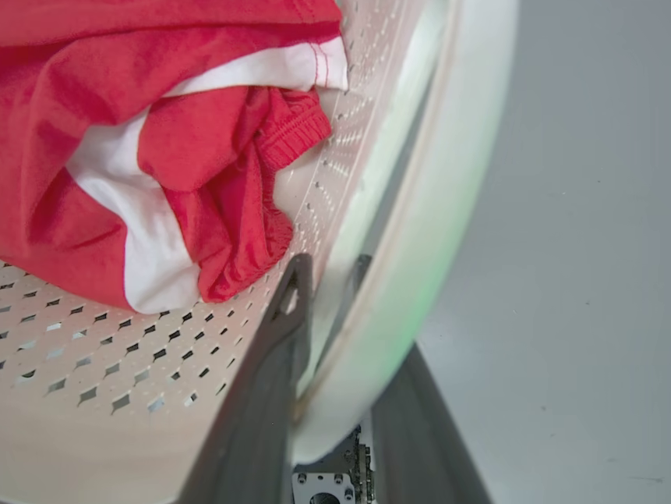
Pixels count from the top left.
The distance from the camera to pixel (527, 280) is 13.8 inches.
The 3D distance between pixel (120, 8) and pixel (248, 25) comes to 2.0 inches.
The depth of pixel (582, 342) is 14.0 inches.
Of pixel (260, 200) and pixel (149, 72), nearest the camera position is pixel (149, 72).
